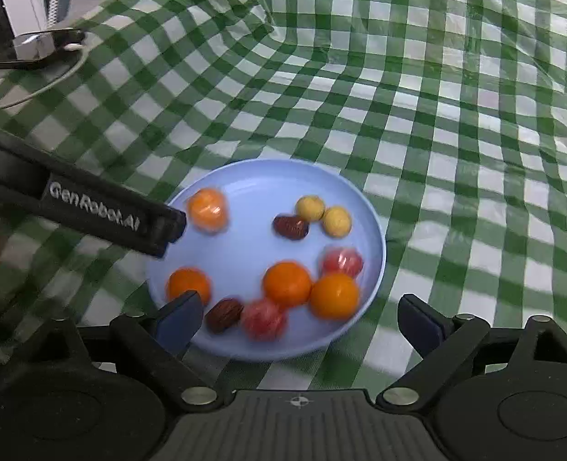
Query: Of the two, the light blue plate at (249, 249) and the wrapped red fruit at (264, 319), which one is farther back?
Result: the light blue plate
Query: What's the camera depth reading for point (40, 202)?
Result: around 3.6 inches
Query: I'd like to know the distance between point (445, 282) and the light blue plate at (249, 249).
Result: around 6.7 inches
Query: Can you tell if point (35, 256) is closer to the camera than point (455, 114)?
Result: yes
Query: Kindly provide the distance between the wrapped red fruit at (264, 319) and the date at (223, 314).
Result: around 1.3 inches
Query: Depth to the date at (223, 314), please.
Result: around 9.6 inches
